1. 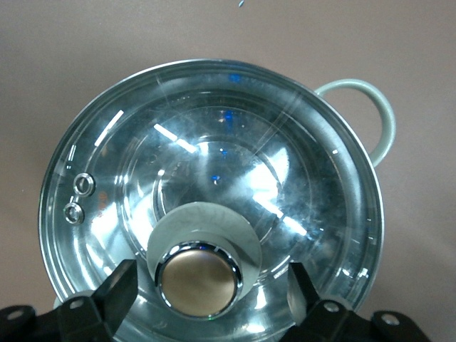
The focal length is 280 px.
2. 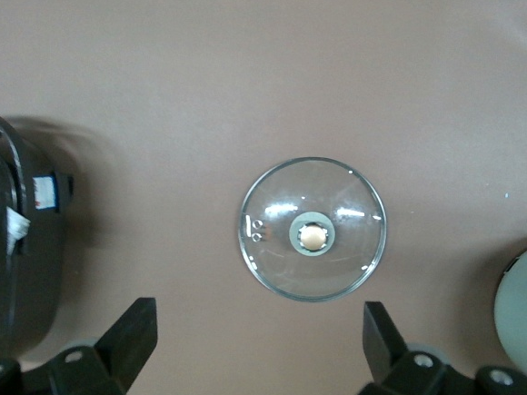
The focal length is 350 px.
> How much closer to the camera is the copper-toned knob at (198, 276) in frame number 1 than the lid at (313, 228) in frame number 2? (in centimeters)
38.8
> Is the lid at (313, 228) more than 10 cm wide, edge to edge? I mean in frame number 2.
yes
